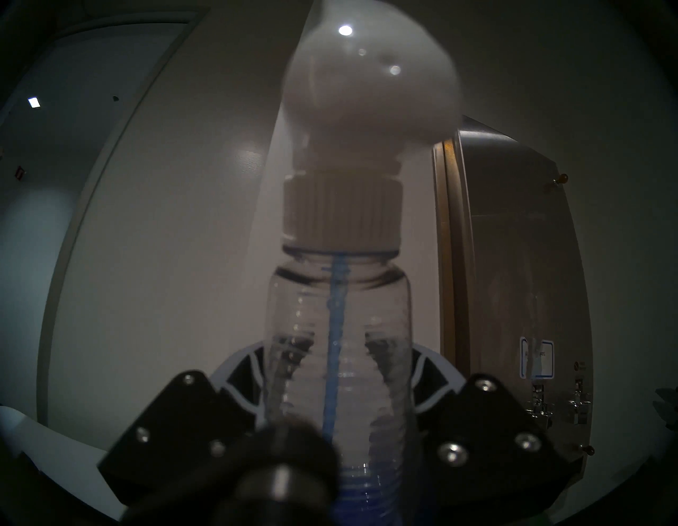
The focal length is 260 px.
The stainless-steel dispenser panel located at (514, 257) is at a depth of 38 cm.
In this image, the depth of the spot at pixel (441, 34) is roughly 66 cm.
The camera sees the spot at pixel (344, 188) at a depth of 7 cm.
